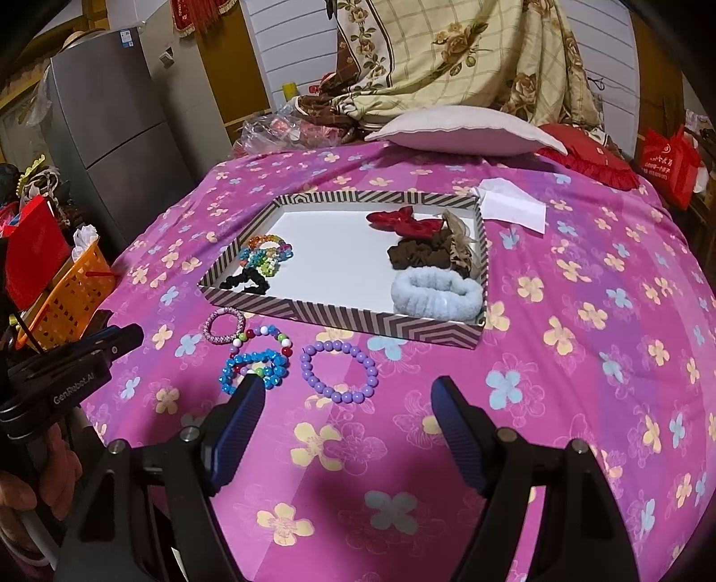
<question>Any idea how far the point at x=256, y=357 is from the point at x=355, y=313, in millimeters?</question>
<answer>about 110 mm</answer>
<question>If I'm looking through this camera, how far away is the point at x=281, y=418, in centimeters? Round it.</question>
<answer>about 22 cm</answer>
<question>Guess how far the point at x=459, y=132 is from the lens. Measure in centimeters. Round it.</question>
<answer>about 43 cm</answer>
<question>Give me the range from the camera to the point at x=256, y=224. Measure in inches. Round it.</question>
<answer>about 16 in</answer>
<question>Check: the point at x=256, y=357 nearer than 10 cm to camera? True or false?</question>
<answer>false</answer>
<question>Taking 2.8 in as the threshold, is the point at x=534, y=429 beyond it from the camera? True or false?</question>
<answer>true</answer>
